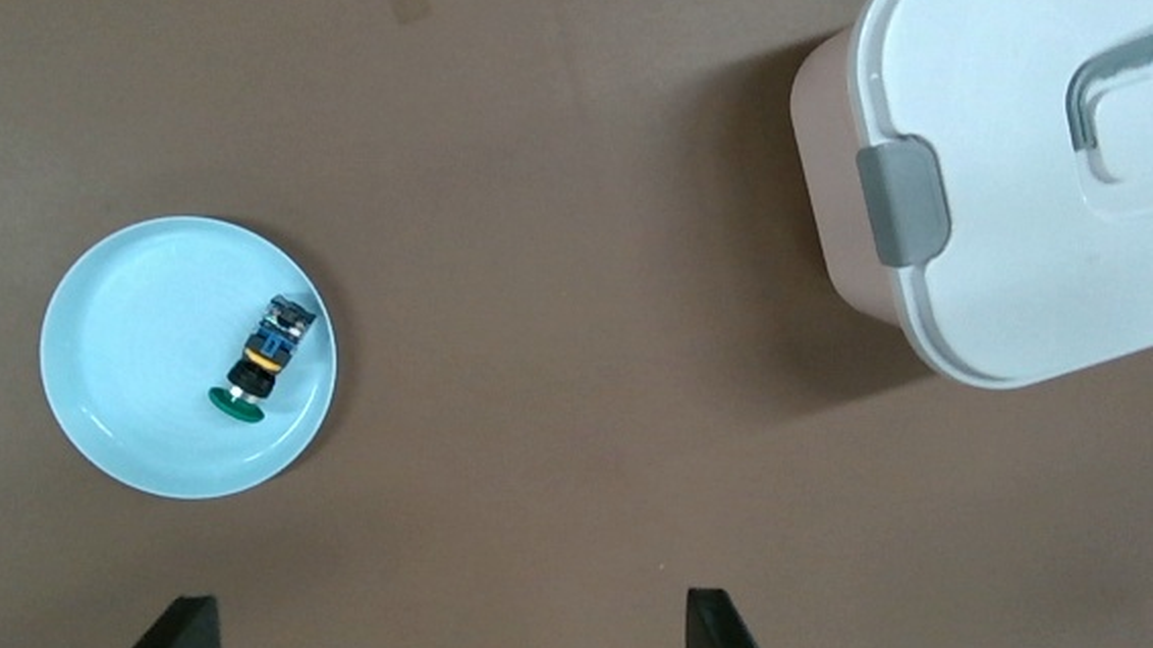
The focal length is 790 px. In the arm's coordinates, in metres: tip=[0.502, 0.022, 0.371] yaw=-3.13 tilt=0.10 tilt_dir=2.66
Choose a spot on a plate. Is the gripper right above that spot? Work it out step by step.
Plate: at (149, 318)
Where the gripper would land: (442, 323)
Error right in the image: about -0.191 m
Error up in the image: about 0.010 m
Image right, in the arm's axes = (cos(yaw), sin(yaw)) = (cos(-3.13), sin(-3.13)) = (-1.000, -0.012)
Image up, in the arm's axes = (-sin(yaw), cos(yaw)) = (0.012, -1.000)
Move = error right * image right + error up * image up = -0.191 * (-1.000, -0.012) + 0.010 * (0.012, -1.000) = (0.191, -0.008) m
Target = tip + move = (0.502, 0.022) + (0.191, -0.008) = (0.693, 0.014) m
Length of the move = sqrt(0.191^2 + (-0.008)^2) = 0.191 m
Lined up (within 0.02 m)? 0.191 >= 0.02, so no
